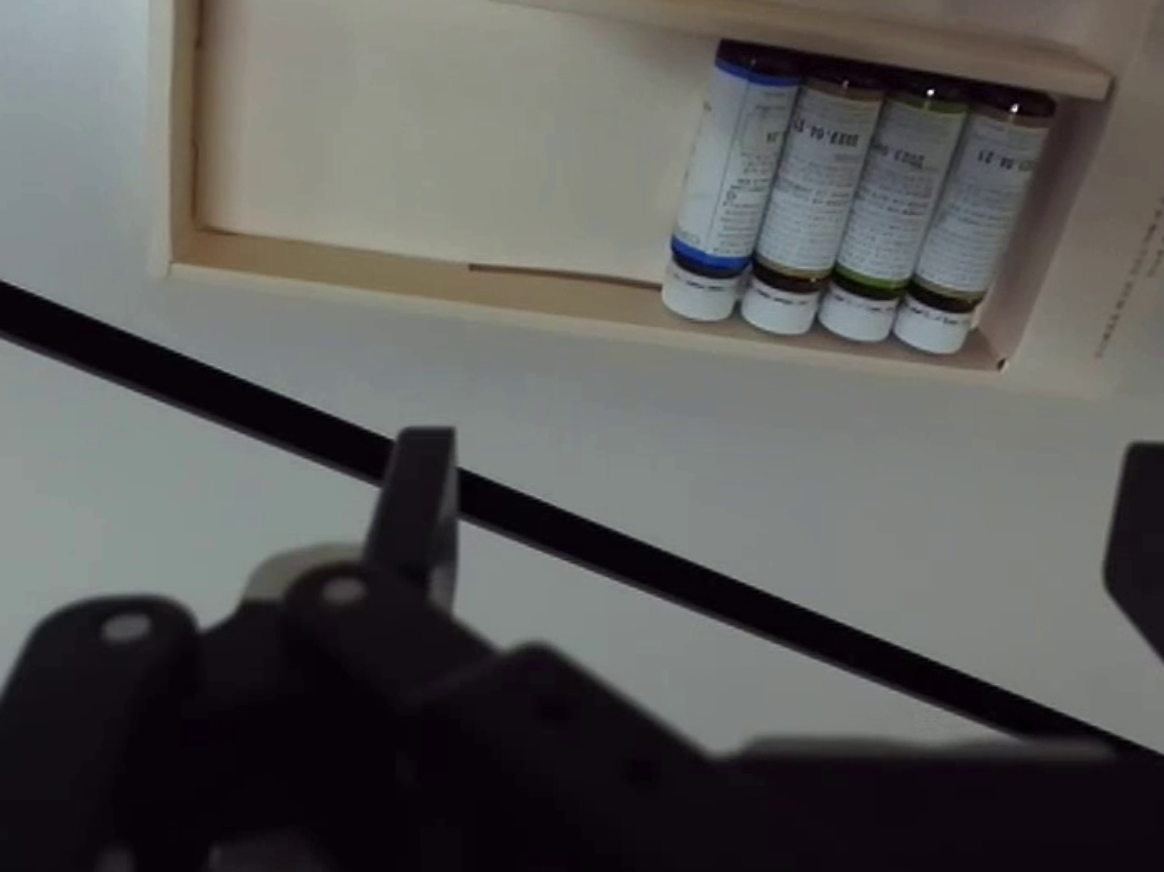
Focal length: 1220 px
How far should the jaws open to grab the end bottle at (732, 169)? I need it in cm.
2.3 cm
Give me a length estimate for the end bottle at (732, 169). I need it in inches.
3.2 in
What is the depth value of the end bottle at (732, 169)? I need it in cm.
33.4 cm
